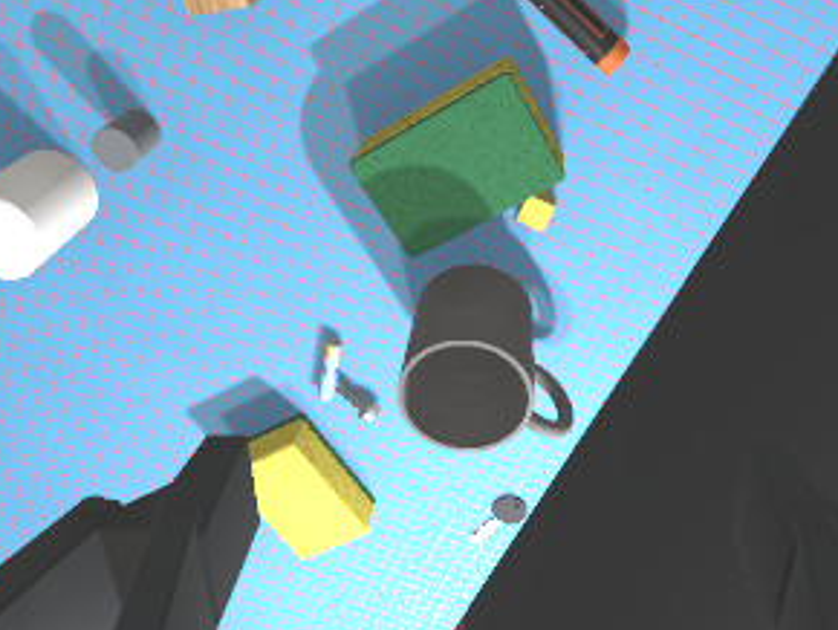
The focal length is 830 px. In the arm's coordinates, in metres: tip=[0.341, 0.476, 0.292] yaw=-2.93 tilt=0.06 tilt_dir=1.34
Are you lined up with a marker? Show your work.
Marker: pixel (562, 7)
Going straight down, the gripper lands at: (515, 107)
Gap right in the picture ≈ 0.022 m
Gap up in the picture ≈ 0.043 m
Picture right, in the arm's axes = (cos(yaw), sin(yaw)) = (cos(-2.93), sin(-2.93)) = (-0.978, -0.210)
Picture up, in the arm's axes = (-sin(yaw), cos(yaw)) = (0.210, -0.978)
Move = gap right · picture right + gap up · picture up = 0.022 · (-0.978, -0.210) + 0.043 · (0.210, -0.978) = (-0.012, -0.047) m
Goal = tip + move = (0.341, 0.476) + (-0.012, -0.047) = (0.329, 0.429) m
Length of the move = √((-0.012)² + (-0.047)²) = 0.049 m
Lined up (within 0.02 m)? 0.049 ≥ 0.02, so no
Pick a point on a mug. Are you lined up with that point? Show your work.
Mug: pixel (475, 380)
Going straight down, the gripper lands at: (515, 107)
Gap right in the picture ≈ -0.021 m
Gap up in the picture ≈ -0.175 m
Picture right, in the arm's axes = (cos(yaw), sin(yaw)) = (cos(-2.93), sin(-2.93)) = (-0.978, -0.210)
Picture up, in the arm's axes = (-sin(yaw), cos(yaw)) = (0.210, -0.978)
Move = gap right · picture right + gap up · picture up = -0.021 · (-0.978, -0.210) + (-0.175) · (0.210, -0.978) = (-0.016, 0.176) m
Goal = tip + move = (0.341, 0.476) + (-0.016, 0.176) = (0.325, 0.652) m
Length of the move = √((-0.016)² + 0.176²) = 0.177 m
Lined up (within 0.02 m)? 0.177 ≥ 0.02, so no
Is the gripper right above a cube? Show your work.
Cube: pixel (536, 209)
Going straight down, the gripper lands at: (515, 107)
Gap right in the picture ≈ 0.013 m
Gap up in the picture ≈ -0.062 m
Picture right, in the arm's axes = (cos(yaw), sin(yaw)) = (cos(-2.93), sin(-2.93)) = (-0.978, -0.210)
Picture up, in the arm's axes = (-sin(yaw), cos(yaw)) = (0.210, -0.978)
Move = gap right · picture right + gap up · picture up = 0.013 · (-0.978, -0.210) + (-0.062) · (0.210, -0.978) = (-0.026, 0.058) m
Goal = tip + move = (0.341, 0.476) + (-0.026, 0.058) = (0.315, 0.534) m
Length of the move = √((-0.026)² + 0.058²) = 0.064 m
Lined up (within 0.02 m)? 0.064 ≥ 0.02, so no
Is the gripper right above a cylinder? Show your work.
Cylinder: pixel (125, 140)
Going straight down, the gripper lands at: (515, 107)
Gap right in the picture ≈ -0.203 m
Gap up in the picture ≈ -0.020 m
Picture right, in the arm's axes = (cos(yaw), sin(yaw)) = (cos(-2.93), sin(-2.93)) = (-0.978, -0.210)
Picture up, in the arm's axes = (-sin(yaw), cos(yaw)) = (0.210, -0.978)
Move = gap right · picture right + gap up · picture up = -0.203 · (-0.978, -0.210) + (-0.020) · (0.210, -0.978) = (0.194, 0.062) m
Goal = tip + move = (0.341, 0.476) + (0.194, 0.062) = (0.535, 0.538) m
Length of the move = √(0.194² + 0.062²) = 0.204 m
Lined up (within 0.02 m)? 0.204 ≥ 0.02, so no
